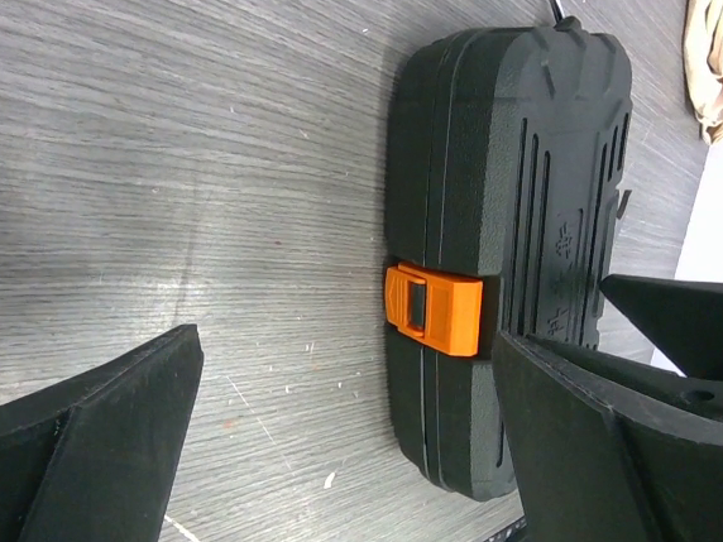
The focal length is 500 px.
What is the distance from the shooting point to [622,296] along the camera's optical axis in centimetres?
28.8

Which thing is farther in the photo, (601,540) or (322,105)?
(322,105)

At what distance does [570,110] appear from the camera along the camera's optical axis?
0.23 meters

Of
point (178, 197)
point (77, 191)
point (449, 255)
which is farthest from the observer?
point (449, 255)

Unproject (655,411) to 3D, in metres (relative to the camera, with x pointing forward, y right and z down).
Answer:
(0.085, 0.051, 0.024)

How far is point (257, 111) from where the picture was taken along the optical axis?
194mm

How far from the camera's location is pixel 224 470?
8.63 inches

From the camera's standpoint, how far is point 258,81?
192 millimetres

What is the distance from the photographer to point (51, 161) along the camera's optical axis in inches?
5.89

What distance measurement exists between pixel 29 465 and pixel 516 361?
0.10 m

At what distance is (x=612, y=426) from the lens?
81mm

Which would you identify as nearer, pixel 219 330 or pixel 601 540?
pixel 601 540

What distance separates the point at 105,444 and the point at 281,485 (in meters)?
0.17

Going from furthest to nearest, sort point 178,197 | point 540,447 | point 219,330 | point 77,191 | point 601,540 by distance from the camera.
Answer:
point 219,330 → point 178,197 → point 77,191 → point 540,447 → point 601,540

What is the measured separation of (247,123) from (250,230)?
1.66 inches

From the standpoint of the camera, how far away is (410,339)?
0.26m

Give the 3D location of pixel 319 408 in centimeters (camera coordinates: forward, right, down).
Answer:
(25.3, -2.2, 7.1)

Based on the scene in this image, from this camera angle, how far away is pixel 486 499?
0.27m

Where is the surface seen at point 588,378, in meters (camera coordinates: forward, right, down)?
(0.103, 0.047, 0.022)

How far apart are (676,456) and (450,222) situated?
0.16 m

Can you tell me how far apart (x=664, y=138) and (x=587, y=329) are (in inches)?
13.12

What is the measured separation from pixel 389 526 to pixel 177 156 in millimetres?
269

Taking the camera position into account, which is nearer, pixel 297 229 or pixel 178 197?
pixel 178 197
